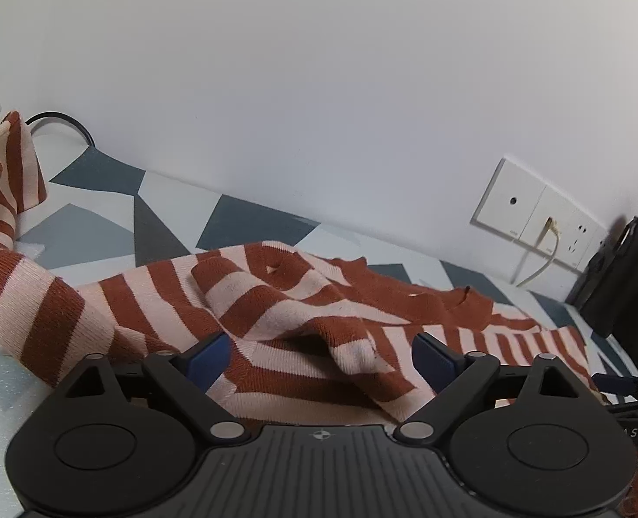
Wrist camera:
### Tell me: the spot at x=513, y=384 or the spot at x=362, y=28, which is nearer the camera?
Weighing the spot at x=513, y=384 against the spot at x=362, y=28 for camera distance, the nearer is the spot at x=513, y=384.

